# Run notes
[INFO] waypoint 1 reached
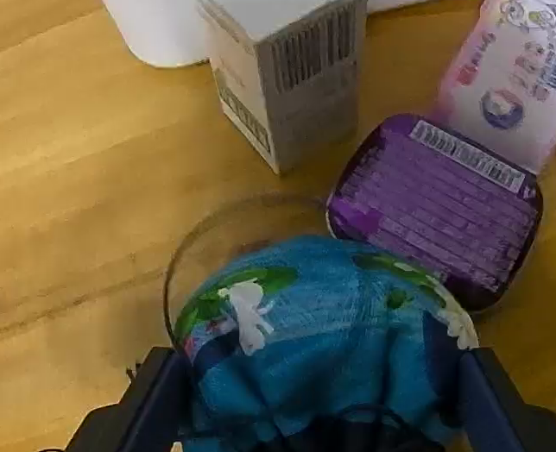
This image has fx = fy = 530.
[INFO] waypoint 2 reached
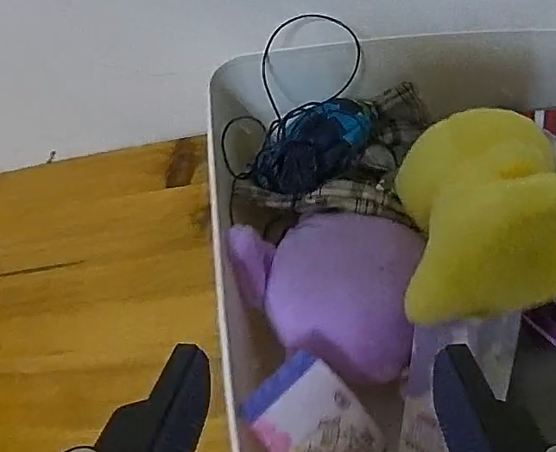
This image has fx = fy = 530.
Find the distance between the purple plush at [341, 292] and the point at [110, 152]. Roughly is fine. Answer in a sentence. I get 21 cm.
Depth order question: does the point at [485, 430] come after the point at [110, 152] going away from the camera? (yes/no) No
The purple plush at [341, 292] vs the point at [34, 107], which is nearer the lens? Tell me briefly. The purple plush at [341, 292], by the look of it.
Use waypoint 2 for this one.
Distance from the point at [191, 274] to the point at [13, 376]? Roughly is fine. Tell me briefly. Roughly 13 cm.
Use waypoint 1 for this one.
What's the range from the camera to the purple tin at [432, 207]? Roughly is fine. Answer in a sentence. It's roughly 13 cm from the lens.
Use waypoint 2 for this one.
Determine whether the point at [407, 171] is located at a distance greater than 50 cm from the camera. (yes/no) No
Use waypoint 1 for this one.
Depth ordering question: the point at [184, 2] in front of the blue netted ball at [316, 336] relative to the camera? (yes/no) No
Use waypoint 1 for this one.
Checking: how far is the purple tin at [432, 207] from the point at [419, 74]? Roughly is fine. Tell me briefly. About 7 cm, straight-line.
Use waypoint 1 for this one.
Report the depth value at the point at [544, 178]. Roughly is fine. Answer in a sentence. I'd say 16 cm.
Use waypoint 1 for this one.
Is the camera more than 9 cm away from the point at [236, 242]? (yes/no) Yes
